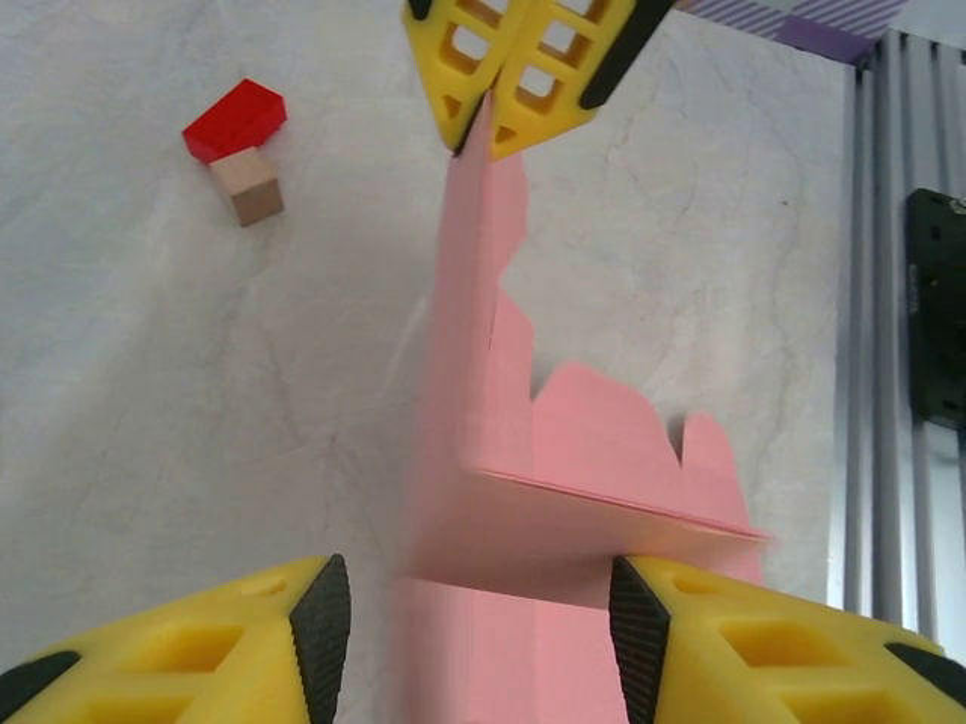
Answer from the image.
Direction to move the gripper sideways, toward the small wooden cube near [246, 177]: left.
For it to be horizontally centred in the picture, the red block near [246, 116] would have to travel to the right.
